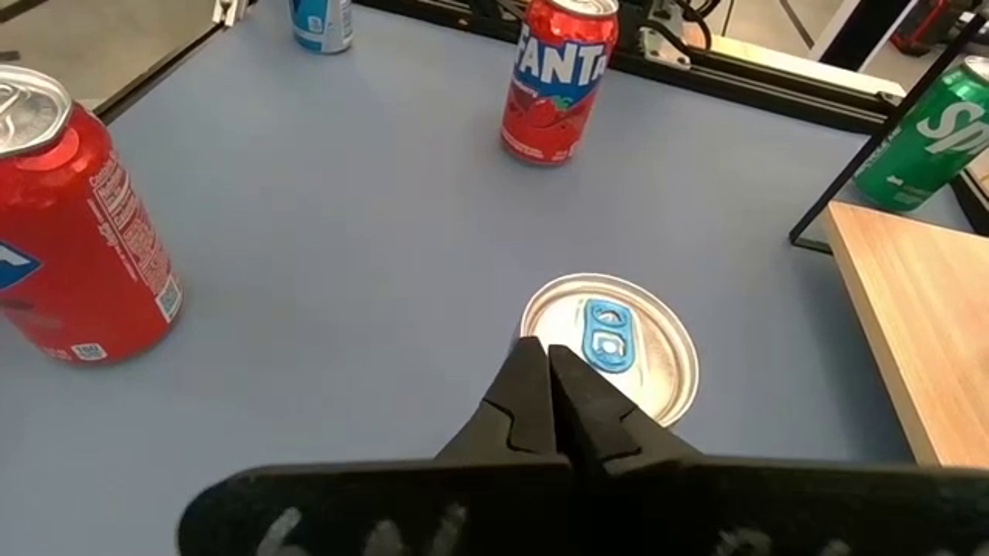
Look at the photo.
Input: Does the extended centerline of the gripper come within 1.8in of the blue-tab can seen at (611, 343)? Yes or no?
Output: yes
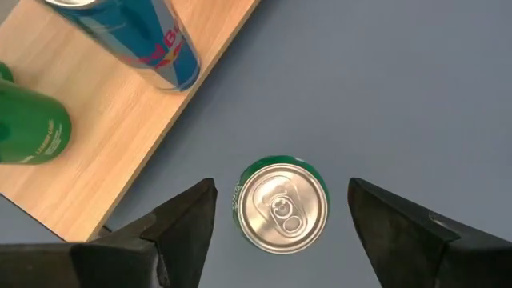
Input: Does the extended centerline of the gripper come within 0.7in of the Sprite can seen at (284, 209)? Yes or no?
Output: no
